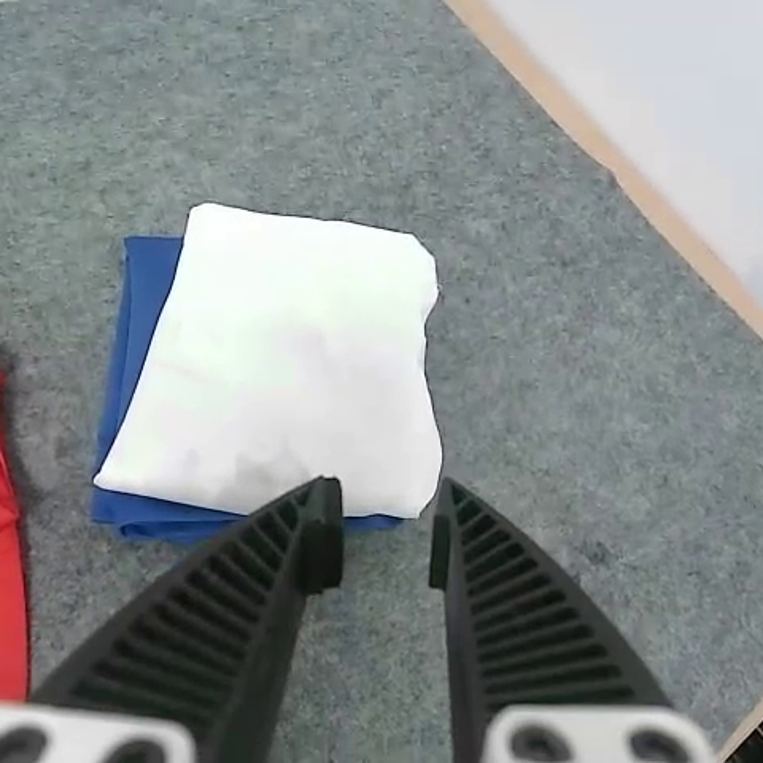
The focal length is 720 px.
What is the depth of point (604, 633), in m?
0.09
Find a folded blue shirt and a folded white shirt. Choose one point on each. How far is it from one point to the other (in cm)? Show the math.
Folded blue shirt: pixel (134, 302), depth ≈ 32.3 cm
Folded white shirt: pixel (288, 356), depth ≈ 30.8 cm
Offset in the image plane ≈ 7.5 cm
Depth offset = 32.3 - 30.8 = 1.5 cm
Distance = √(offset in the image plane² + depth offset²) = √(7.5² + 1.5²) = 7.6 cm
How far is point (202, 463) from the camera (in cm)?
28.1
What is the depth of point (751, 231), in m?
0.41
